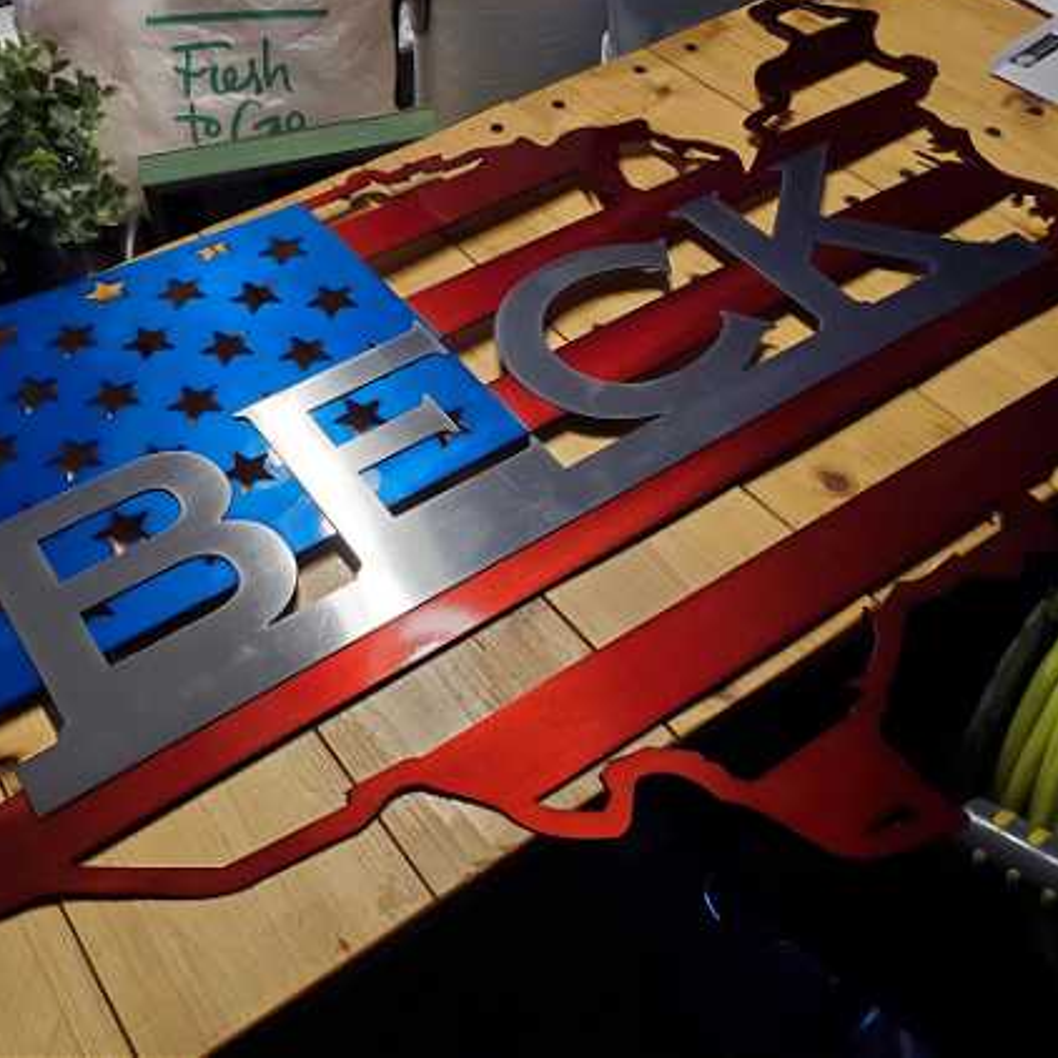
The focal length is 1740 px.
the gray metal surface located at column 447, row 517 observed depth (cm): 101.7
